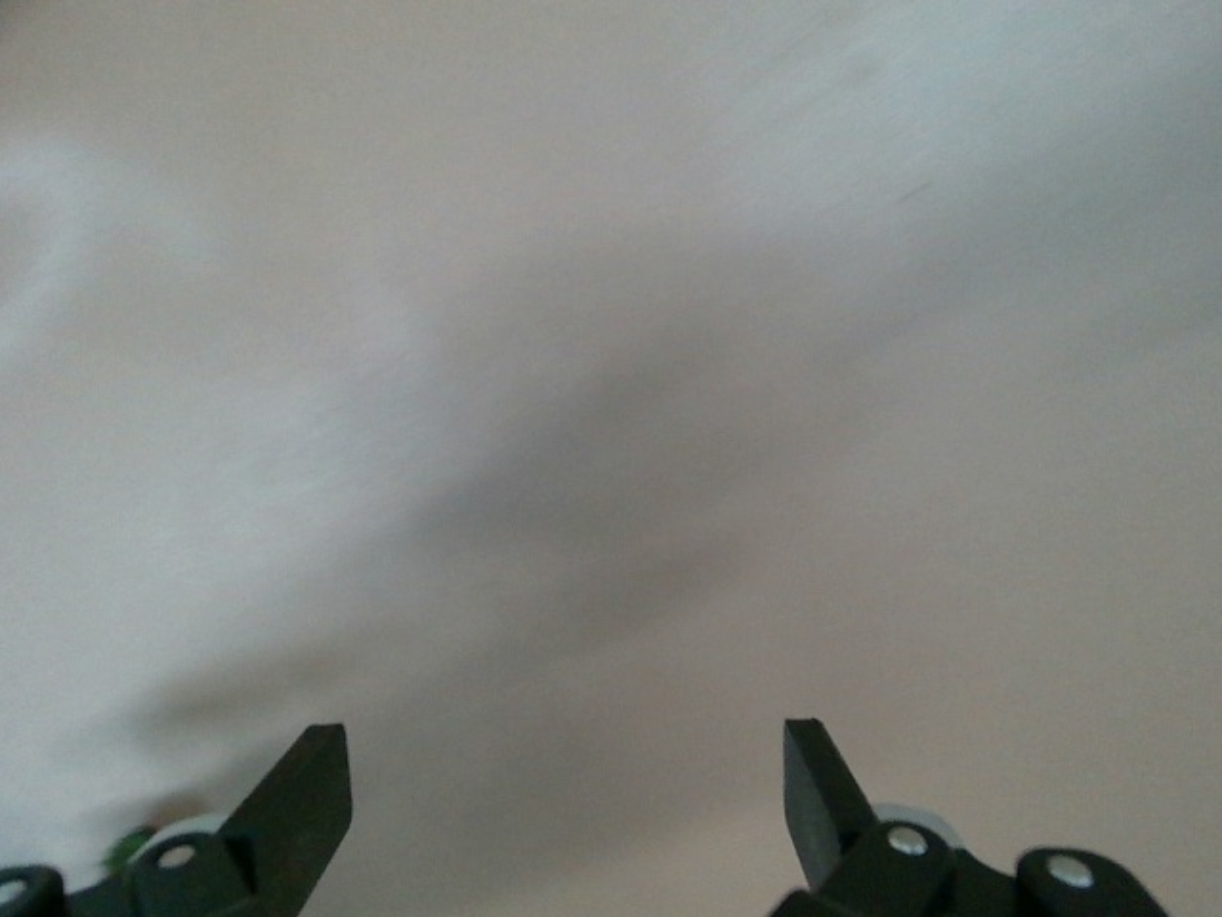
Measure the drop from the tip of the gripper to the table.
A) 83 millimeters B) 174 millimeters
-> B
